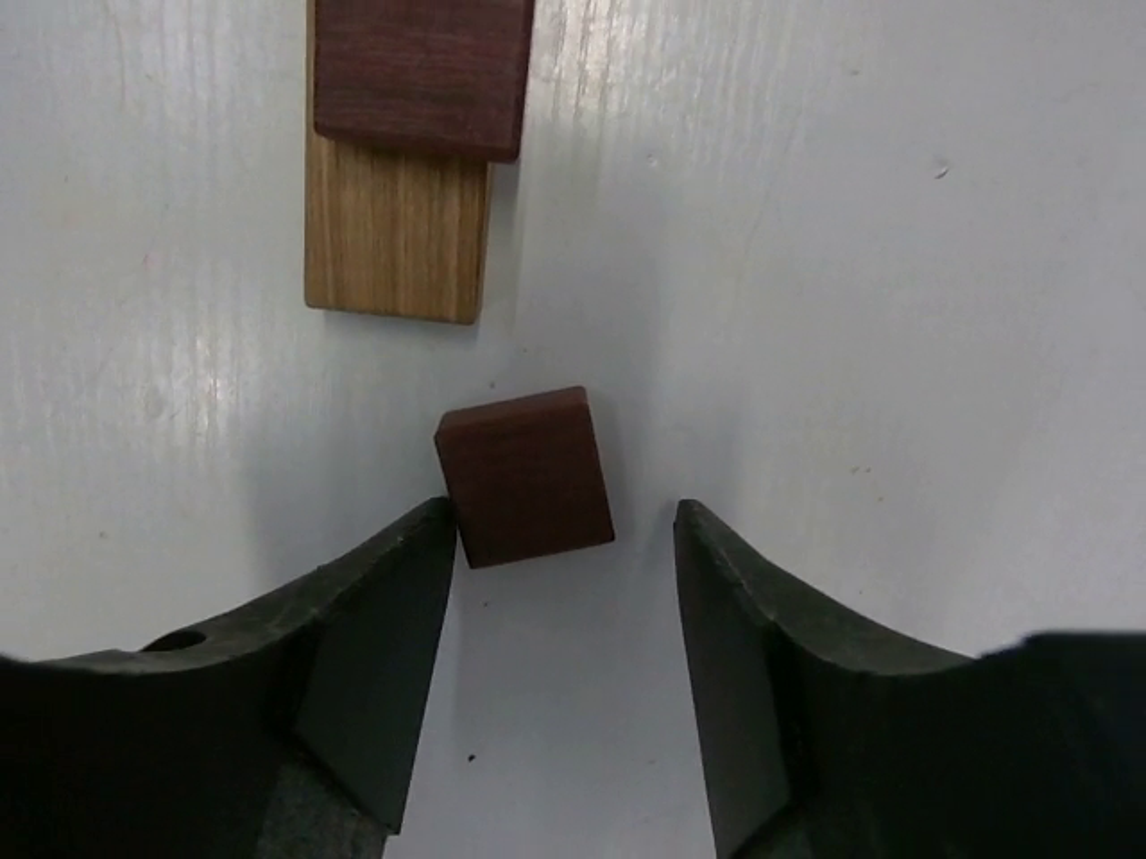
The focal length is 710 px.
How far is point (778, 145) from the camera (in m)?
0.131
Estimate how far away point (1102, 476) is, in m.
0.159
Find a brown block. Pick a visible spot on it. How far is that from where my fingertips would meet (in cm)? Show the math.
Where the fingertips would meet: pixel (561, 514), depth ~ 14.9 cm
Brown block: pixel (520, 457), depth ~ 13.4 cm
Ahead = object depth - fingertip depth = 13.4 - 14.9 = -1.5 cm
Right of the fingertips ~ -0.7 cm
Down from the fingertips ~ -1.3 cm
Total distance = sqrt(ahead**2 + right**2 + down**2) = sqrt((-1.5)**2 + (-0.7)**2 + (-1.3)**2) = 2.1 cm
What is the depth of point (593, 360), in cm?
14.3
